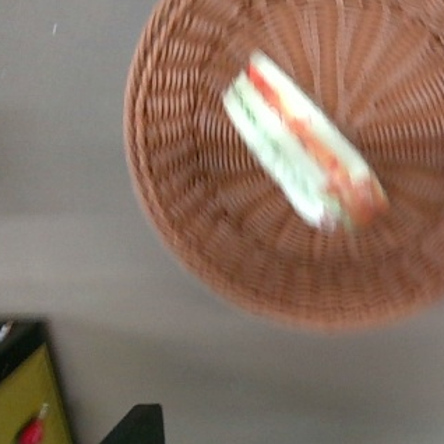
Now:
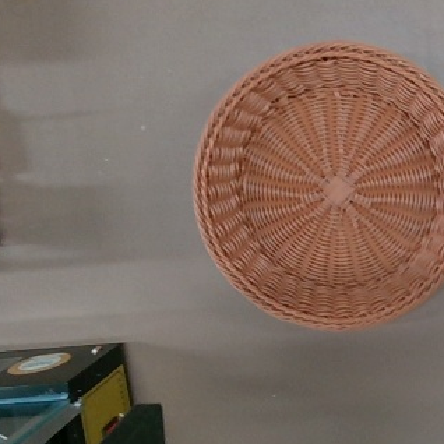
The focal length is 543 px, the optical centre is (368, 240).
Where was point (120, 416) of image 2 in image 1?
[41, 416]
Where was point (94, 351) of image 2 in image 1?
[1, 334]
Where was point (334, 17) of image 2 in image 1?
out of view
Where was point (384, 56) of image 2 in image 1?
out of view
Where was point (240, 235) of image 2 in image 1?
[193, 195]
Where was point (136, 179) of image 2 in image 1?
[48, 104]
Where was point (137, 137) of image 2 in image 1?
[46, 43]
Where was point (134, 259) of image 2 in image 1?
[52, 213]
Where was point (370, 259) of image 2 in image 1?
[371, 233]
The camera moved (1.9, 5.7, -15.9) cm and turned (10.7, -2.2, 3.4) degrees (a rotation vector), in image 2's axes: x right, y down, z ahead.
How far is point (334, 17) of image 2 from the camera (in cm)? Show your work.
In image 1: out of view, so can't triangulate
Estimated depth: about 57.8 cm
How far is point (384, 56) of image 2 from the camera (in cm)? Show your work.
In image 1: out of view, so can't triangulate
Estimated depth: about 53.4 cm
